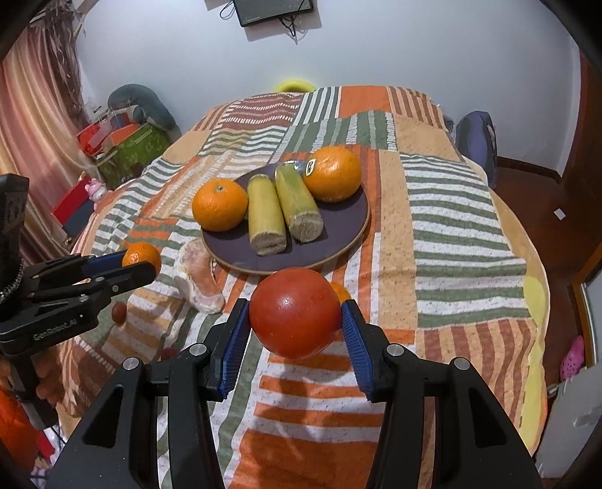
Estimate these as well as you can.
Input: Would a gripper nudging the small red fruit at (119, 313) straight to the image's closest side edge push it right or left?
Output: left
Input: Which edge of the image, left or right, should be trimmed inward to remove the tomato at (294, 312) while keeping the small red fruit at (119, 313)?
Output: right
